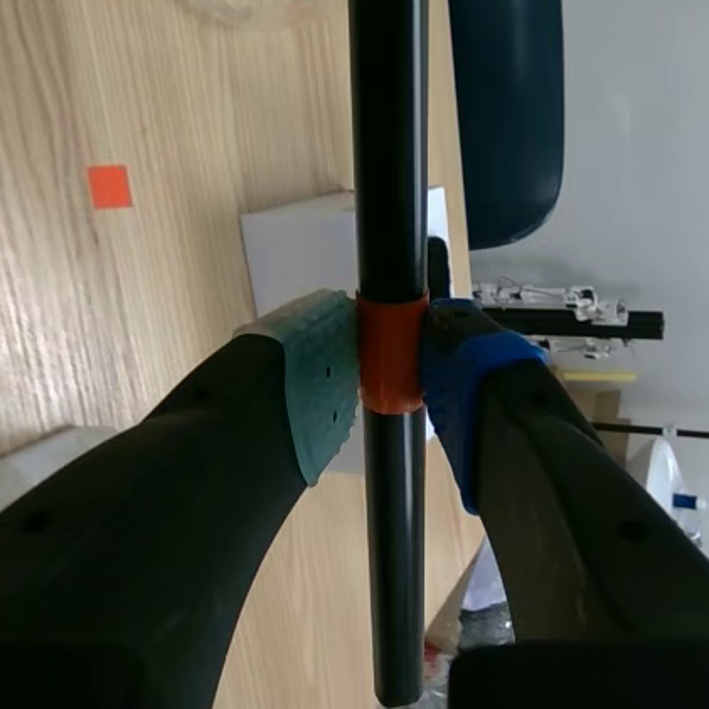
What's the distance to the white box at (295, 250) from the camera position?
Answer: Close to 35.4 centimetres.
